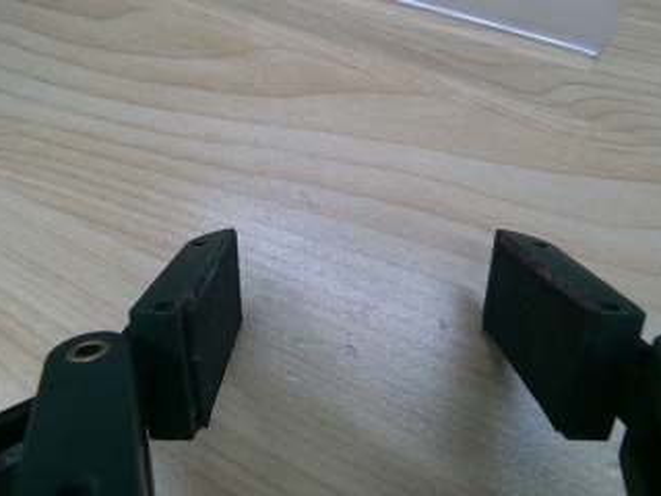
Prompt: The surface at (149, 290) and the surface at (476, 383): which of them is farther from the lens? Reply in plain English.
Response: Looks like the surface at (476, 383).

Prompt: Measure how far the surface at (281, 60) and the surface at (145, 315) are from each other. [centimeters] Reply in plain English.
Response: Roughly 11.9 centimeters.

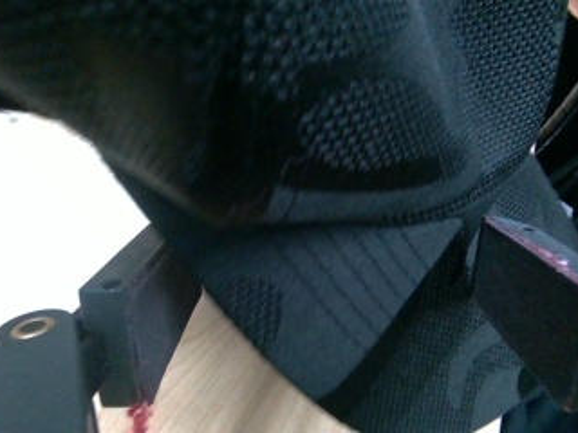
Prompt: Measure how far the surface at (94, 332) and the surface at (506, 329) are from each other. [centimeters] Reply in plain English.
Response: Roughly 8.6 centimeters.

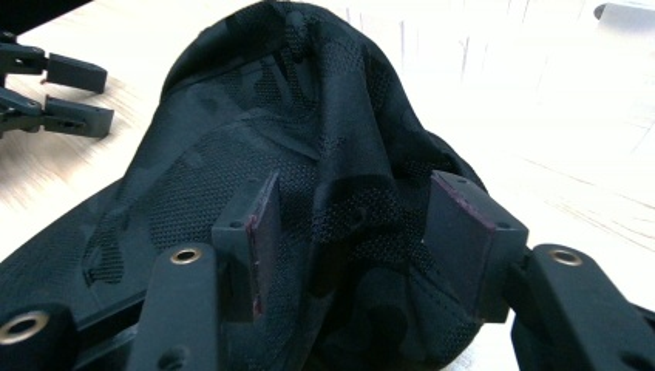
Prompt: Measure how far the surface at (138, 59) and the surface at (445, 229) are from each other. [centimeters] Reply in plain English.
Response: Roughly 35.7 centimeters.

